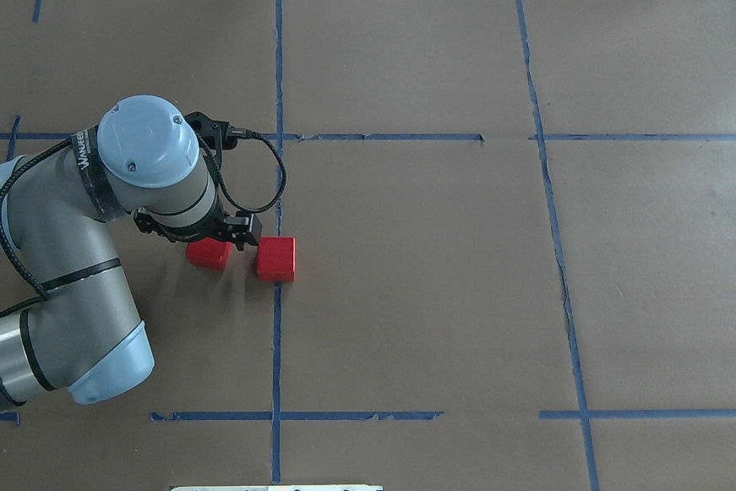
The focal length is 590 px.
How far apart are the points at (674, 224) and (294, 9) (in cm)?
66.5
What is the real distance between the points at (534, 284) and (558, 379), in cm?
12.8
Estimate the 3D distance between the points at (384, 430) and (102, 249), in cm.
44.5
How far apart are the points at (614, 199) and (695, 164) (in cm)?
14.7
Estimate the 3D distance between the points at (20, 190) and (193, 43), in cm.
53.2
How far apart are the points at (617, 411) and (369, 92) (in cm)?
55.9
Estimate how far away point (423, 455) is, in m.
0.741
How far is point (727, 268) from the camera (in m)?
0.828
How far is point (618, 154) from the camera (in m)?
0.893
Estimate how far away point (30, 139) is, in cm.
89.2
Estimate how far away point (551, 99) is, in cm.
92.7
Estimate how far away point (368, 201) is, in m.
0.862
